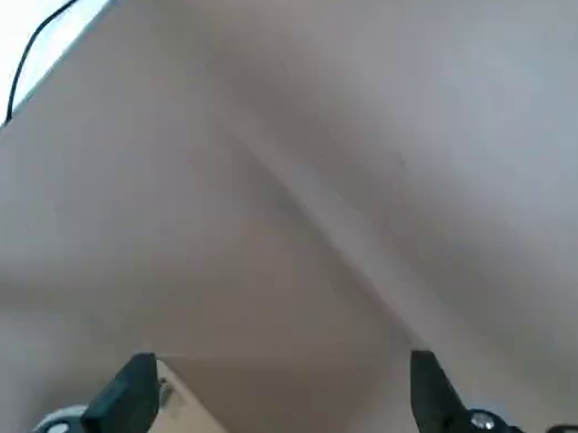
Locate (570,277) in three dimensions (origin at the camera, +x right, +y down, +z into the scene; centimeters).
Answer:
(36.7, 7.9, 53.9)

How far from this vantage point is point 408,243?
536mm

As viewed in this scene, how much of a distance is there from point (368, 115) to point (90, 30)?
0.349 metres

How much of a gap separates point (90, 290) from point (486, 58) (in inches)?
22.47

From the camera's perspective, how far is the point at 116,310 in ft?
1.803

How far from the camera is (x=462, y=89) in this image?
0.515 meters

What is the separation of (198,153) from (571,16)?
19.41 inches

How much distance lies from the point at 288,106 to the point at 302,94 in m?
0.023

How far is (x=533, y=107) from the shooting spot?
51.6 centimetres

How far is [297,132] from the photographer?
524mm

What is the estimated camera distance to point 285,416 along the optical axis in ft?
1.845

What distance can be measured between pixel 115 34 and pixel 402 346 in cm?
52.4

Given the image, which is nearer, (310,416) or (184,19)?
(184,19)

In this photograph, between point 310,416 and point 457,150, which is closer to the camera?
point 457,150

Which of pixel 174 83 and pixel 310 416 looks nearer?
pixel 174 83

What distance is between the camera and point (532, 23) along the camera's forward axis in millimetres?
505

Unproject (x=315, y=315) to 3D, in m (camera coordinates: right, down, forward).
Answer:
(0.033, 0.125, 0.547)

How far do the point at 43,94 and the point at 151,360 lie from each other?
497 millimetres

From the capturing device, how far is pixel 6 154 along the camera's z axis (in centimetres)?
53.0

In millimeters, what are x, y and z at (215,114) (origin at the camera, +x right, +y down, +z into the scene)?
(-89, -124, 523)

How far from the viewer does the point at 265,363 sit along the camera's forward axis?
21.85 inches
